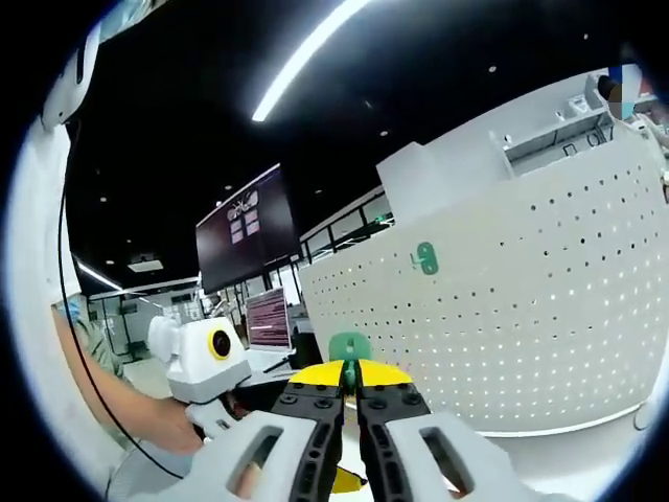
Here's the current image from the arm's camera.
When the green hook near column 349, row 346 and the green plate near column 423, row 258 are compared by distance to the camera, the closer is the green hook.
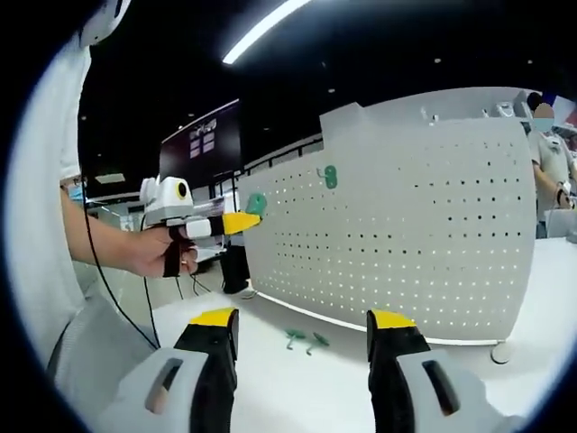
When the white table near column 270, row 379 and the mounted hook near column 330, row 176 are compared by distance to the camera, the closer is the white table.
